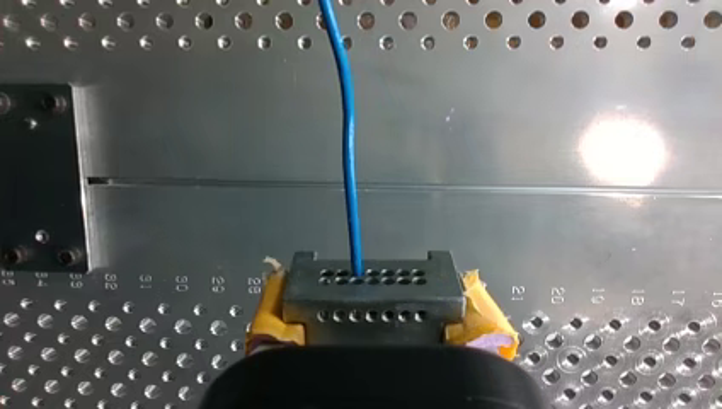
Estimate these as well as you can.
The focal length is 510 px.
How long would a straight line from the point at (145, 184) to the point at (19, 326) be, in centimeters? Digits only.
11.4
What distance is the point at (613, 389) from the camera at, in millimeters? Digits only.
274
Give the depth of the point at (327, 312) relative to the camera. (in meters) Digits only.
0.120
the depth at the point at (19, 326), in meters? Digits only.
0.291
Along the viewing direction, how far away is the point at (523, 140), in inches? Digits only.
10.0
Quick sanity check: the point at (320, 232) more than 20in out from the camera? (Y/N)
N
